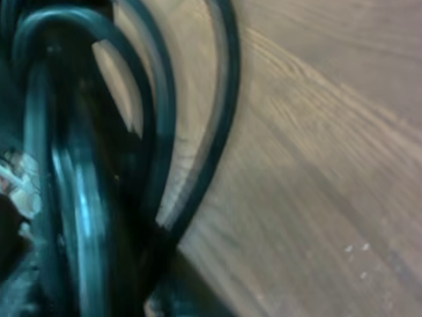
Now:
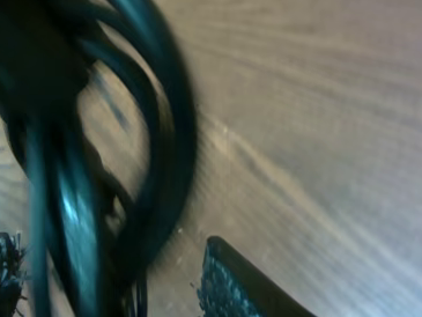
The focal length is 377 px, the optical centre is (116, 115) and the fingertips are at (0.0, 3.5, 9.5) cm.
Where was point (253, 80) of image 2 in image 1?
out of view
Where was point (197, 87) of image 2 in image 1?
[399, 100]
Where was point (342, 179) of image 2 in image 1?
out of view
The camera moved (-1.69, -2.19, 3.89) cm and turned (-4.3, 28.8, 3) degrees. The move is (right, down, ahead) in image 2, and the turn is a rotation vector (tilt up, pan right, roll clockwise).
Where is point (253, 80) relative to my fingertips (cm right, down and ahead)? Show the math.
In image 1: out of view, so can't triangulate
Depth: about 32.0 cm
Right of the camera = (x - centre x) * depth / focal length = (253 - 116) * 32.0 / 377 = 11.6 cm
Down from the camera = (y - centre y) * depth / focal length = (80 - 115) * 32.0 / 377 = -3.0 cm
Offset = (right, down, depth) - fingertips = (11.6, -3.0, 32.0) - (0.0, 3.5, 9.5) = (11.6, -6.5, 22.5) cm
If I closed now, would that point be between the fingertips? no
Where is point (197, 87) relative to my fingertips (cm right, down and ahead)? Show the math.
In image 1: (399, 100)
Lens distortion: small, but the point shifts too little to triangulate reliably
Depth: about 34.2 cm
Right of the camera = (x - centre x) * depth / focal length = (197 - 116) * 34.2 / 377 = 7.3 cm
Down from the camera = (y - centre y) * depth / focal length = (87 - 115) * 34.2 / 377 = -2.5 cm
Offset = (right, down, depth) - fingertips = (7.3, -2.5, 34.2) - (0.0, 3.5, 9.5) = (7.3, -6.0, 24.7) cm
If I closed now, would that point be between the fingertips? no
